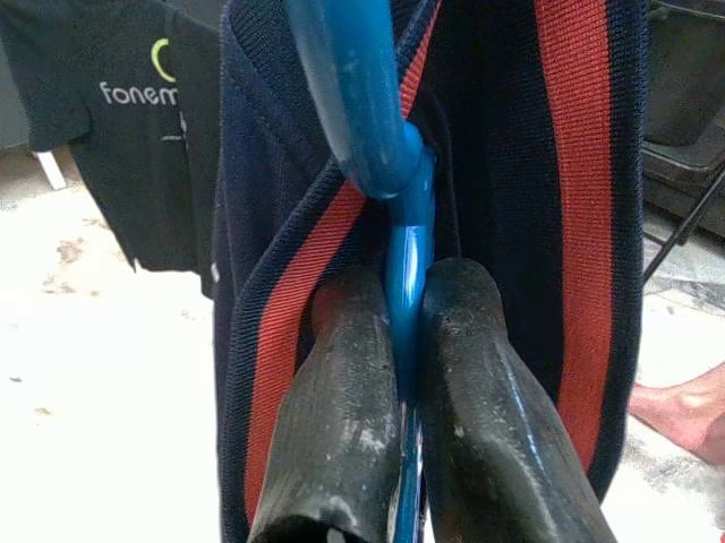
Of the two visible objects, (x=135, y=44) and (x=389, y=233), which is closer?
(x=389, y=233)

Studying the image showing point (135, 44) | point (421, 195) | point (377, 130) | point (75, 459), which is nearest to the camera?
point (377, 130)

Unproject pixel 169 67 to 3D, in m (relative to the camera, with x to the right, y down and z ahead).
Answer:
(-0.268, -0.285, 0.620)

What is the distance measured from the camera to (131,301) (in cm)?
109.8

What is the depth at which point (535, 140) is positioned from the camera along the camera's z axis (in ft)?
0.330

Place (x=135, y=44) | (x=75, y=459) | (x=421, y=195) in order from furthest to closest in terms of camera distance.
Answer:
(x=75, y=459) → (x=135, y=44) → (x=421, y=195)

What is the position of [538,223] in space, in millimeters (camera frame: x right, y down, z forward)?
(41, -12, 109)

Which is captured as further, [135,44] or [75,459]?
[75,459]

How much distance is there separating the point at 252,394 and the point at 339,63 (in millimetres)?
74

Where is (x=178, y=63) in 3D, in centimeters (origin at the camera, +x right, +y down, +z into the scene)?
(-25.0, -28.4, 60.9)

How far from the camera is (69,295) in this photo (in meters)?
1.096

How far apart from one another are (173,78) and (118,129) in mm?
148

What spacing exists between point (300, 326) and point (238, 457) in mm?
39

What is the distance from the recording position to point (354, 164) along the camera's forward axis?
0.067 metres

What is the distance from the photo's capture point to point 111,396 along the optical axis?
3.000 feet

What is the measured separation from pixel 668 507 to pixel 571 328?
3.224ft

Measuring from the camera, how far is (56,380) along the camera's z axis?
3.053 feet

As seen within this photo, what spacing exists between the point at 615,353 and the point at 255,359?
0.088m

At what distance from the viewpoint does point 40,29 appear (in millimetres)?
608

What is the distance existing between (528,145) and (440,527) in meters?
0.080

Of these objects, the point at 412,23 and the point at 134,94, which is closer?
the point at 412,23

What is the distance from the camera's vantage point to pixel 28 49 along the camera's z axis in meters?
0.626

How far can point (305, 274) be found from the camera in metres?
0.094
